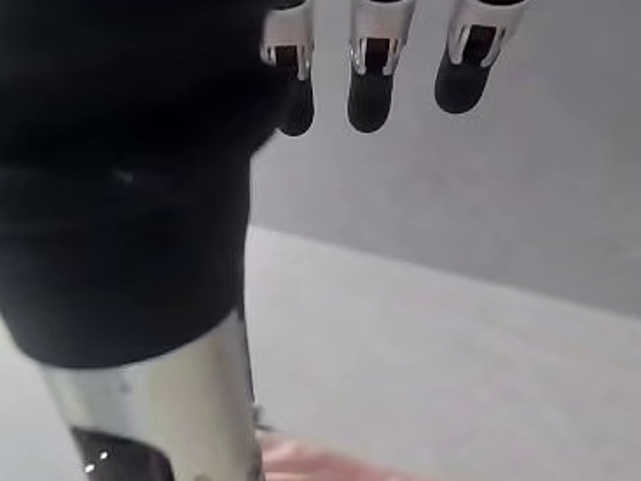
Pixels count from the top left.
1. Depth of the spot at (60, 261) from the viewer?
62 mm
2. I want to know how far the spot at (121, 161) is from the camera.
56 mm
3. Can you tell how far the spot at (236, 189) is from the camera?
67 mm
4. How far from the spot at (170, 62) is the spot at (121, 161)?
12 mm
